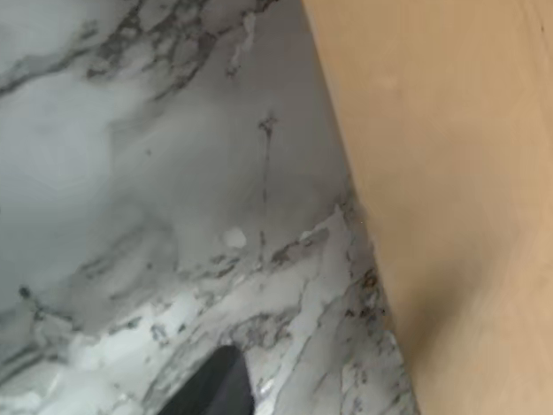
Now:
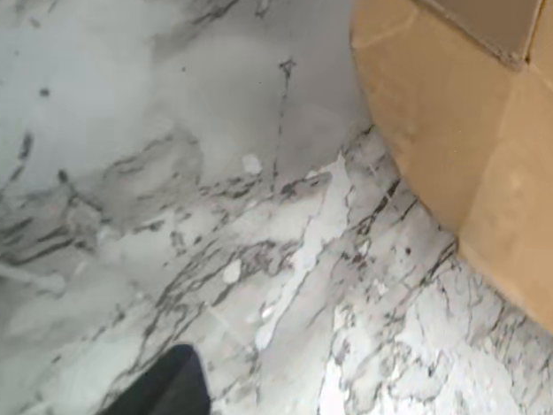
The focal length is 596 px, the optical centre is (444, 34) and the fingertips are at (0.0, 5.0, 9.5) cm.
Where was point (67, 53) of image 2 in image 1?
[14, 163]
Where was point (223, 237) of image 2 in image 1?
[209, 320]
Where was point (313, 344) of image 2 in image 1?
[321, 409]
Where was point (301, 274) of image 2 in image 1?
[301, 341]
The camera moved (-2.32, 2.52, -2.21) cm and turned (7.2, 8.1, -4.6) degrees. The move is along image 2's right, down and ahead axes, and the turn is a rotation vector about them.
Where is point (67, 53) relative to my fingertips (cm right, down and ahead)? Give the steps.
In image 1: (14, 163)
Lens distortion: small
Corrected for the turn = (14, 163) rotated by (-7.2, -8.1, 4.6) degrees = (-163, 221)
Disparity in x = -163 − 67 = -230 px
Pixels from centre = -163 − 444 = -607 px
Depth = (focal length × move right − pixels from centre × move ahead) / disparity = (596 × (-2.32) − (-607) × (-2.21)) / (-230) = (-1382.72 − 1341.47) / (-230) = -2724.19 / (-230) = 11.8 cm
Right of the camera = (x − centre x) × depth / focal length = (67 − 444) × 11.8 / 596 = -7.5 cm
Down from the camera = (y − centre y) × depth / focal length = (53 − 34) × 11.8 / 596 = 0.4 cm
From the fingertips = (right, down, depth) − fingertips = (-7.5, 0.4, 11.8) − (0.0, 5.0, 9.5) = (-7.5, -4.6, 2.3) cm
Between the fingers? no
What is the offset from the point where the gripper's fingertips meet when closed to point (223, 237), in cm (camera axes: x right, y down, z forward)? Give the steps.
In image 1: (209, 320)
Lens distortion: small
Corrected for the turn = (209, 320) rotated by (-7.2, -8.1, 4.6) degrees = (53, 418)
Disparity in y = 418 − 237 = 181 px
Pixels from centre = 418 − 34 = 384 px
Depth = (focal length × move down − pixels from centre × move ahead) / disparity = (596 × 2.52 − 384 × (-2.21)) / 181 = (1501.92 − (-848.64)) / 181 = 2350.56 / 181 = 13.0 cm
Right of the camera ≈ -4.8 cm
Down from the camera ≈ 4.2 cm
From the fingertips = (right, down, depth) − fingertips = (-4.8, 4.2, 13.0) − (0.0, 5.0, 9.5) = (-4.8, -0.8, 3.5) cm
Between the fingers? no
